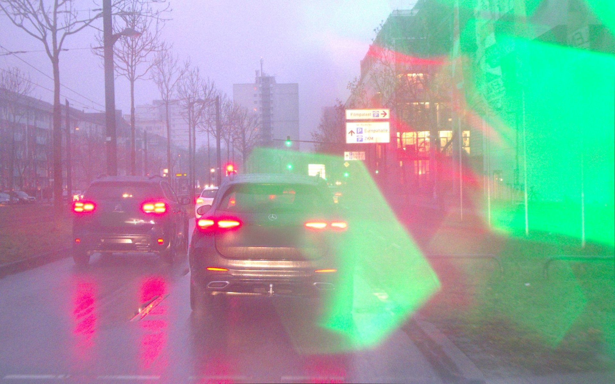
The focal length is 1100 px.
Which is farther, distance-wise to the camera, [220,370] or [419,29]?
[419,29]

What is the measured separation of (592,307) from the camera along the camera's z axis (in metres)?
12.2

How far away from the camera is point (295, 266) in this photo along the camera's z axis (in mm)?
11516

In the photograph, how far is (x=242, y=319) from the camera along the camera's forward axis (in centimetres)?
1145

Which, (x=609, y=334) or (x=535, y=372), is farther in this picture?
(x=609, y=334)

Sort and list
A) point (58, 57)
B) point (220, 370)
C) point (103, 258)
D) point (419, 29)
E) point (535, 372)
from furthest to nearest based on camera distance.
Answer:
point (419, 29), point (58, 57), point (103, 258), point (220, 370), point (535, 372)

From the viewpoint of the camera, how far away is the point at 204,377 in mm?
11367

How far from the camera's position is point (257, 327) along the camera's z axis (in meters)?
11.5

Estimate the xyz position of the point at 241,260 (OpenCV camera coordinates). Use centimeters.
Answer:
(-67, 76, 1154)

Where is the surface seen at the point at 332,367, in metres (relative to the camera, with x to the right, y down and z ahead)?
(0.28, 1.86, 11.45)

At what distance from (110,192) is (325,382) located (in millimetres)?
8829

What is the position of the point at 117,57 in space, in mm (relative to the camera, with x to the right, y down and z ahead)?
(-5965, -4135, 34811)

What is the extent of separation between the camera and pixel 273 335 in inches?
450

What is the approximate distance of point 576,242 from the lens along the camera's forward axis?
23.6 meters

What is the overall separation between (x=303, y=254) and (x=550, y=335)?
2.67m

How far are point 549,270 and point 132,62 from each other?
2746 centimetres

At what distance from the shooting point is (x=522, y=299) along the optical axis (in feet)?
43.6

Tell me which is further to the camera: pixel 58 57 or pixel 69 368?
pixel 58 57

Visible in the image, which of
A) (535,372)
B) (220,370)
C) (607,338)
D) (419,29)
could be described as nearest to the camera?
(535,372)

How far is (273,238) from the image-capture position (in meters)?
11.5

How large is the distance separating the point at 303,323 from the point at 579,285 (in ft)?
16.1

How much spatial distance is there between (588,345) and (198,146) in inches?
173

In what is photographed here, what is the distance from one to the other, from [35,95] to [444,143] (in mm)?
30020
